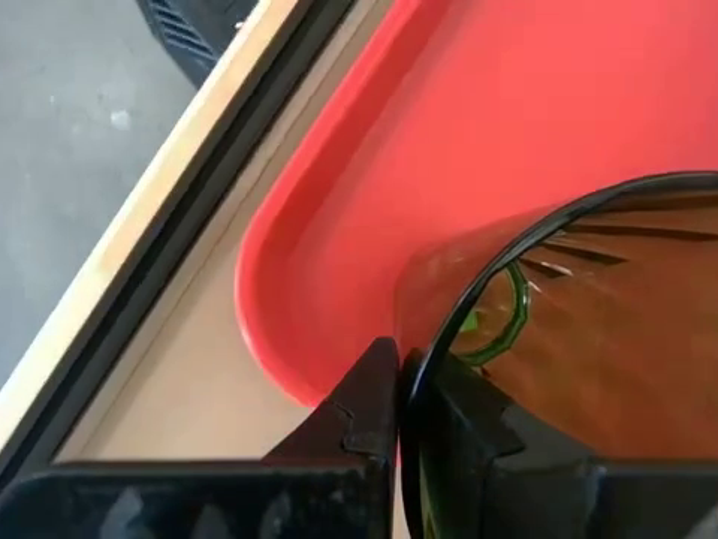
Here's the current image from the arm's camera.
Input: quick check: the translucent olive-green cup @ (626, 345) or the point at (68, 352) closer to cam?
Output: the translucent olive-green cup @ (626, 345)
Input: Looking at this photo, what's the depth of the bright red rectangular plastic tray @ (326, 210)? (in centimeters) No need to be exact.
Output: approximately 25 centimeters
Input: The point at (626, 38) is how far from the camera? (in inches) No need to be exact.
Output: approximately 10 inches
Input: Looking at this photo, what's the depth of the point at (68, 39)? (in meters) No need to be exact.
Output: approximately 1.09 meters
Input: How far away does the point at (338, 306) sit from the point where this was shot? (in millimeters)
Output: approximately 253 millimeters
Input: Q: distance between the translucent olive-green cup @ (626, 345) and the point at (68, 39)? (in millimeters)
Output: approximately 1319 millimeters
